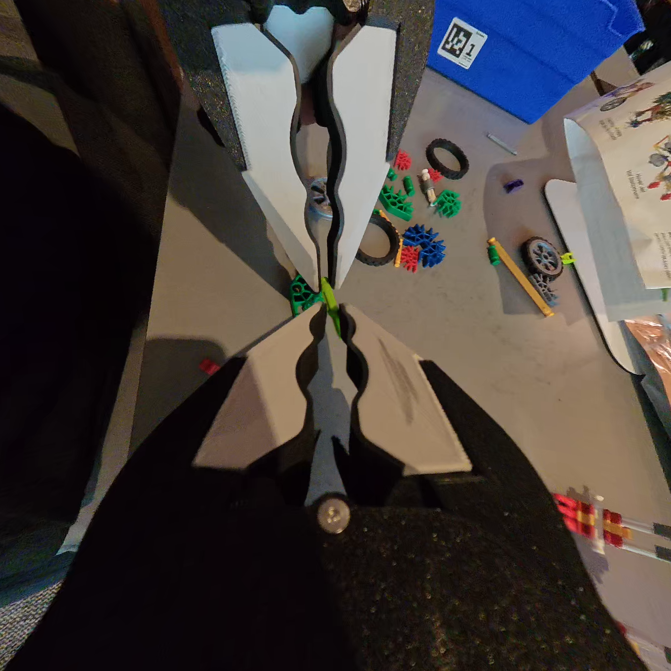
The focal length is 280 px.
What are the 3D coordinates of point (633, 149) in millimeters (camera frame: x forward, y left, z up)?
(180, -191, 119)

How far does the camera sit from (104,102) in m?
0.248

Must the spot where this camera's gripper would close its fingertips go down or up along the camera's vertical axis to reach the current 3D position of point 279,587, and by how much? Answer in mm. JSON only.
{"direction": "down", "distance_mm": 53}

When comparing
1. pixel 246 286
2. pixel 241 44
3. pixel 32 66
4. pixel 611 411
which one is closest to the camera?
pixel 241 44

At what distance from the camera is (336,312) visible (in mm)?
146

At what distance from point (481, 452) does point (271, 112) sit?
131 mm

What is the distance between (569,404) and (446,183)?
0.727 ft

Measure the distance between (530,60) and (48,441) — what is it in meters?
0.539

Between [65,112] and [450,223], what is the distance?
346mm

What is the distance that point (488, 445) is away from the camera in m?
0.068

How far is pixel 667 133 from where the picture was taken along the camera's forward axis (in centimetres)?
17.5

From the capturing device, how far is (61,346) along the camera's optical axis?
177 mm

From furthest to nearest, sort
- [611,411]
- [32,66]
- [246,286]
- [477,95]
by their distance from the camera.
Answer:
[477,95], [32,66], [611,411], [246,286]

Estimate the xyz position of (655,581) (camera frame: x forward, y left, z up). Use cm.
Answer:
(19.9, -22.6, -17.4)

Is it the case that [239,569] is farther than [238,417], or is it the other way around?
[238,417]

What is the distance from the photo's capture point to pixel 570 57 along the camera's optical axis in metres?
0.287

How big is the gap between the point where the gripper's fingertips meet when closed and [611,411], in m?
0.263

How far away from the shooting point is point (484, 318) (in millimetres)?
230

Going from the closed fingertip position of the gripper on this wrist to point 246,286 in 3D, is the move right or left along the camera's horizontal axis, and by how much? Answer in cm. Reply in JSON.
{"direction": "left", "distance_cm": 5.7}

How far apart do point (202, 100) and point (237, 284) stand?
0.095 meters

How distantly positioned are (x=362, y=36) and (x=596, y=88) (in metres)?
0.619

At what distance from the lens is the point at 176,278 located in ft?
0.550

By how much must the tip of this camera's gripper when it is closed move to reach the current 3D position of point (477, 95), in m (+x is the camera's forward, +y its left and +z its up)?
(0.185, -0.170, 0.273)

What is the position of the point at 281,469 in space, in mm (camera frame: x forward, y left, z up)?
(68, 13, -32)

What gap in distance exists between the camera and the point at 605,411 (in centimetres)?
23.8

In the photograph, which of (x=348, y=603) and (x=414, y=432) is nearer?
(x=348, y=603)

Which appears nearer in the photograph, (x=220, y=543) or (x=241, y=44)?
(x=220, y=543)
